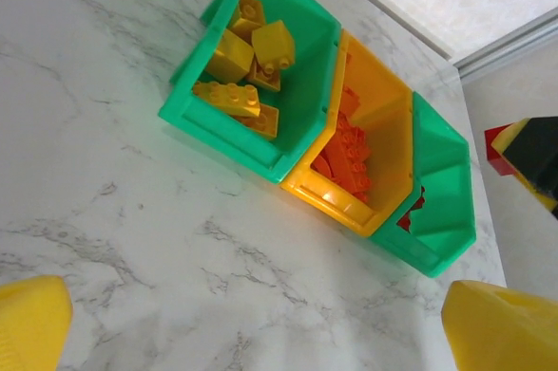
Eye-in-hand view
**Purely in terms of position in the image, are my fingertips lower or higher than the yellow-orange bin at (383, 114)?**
lower

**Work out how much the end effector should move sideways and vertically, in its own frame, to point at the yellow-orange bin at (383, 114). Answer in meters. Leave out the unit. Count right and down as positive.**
[0.149, 0.075]

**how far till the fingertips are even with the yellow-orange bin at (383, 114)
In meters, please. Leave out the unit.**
0.359

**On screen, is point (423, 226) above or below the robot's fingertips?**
above

